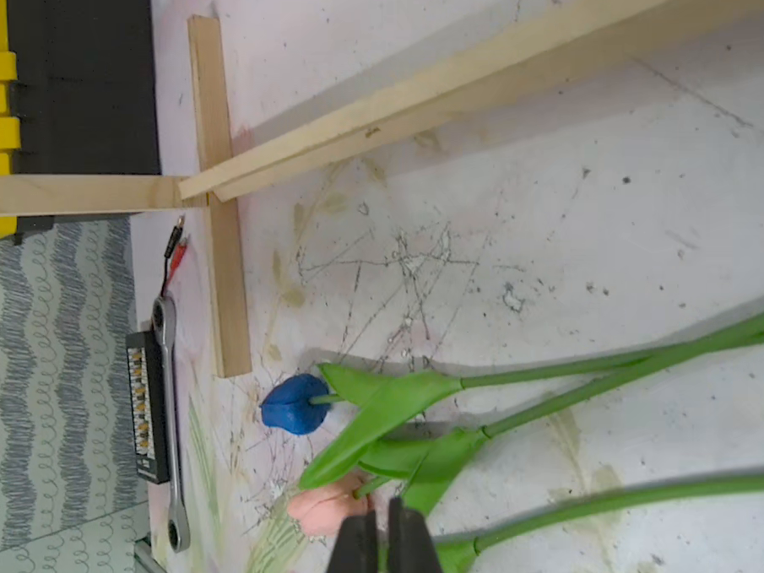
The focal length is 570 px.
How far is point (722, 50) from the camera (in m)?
0.188
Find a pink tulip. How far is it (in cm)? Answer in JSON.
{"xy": [327, 504], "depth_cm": 31.9}
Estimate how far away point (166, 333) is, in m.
0.562
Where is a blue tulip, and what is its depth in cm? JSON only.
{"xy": [294, 413], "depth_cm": 34.4}
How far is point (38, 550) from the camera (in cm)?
61.9
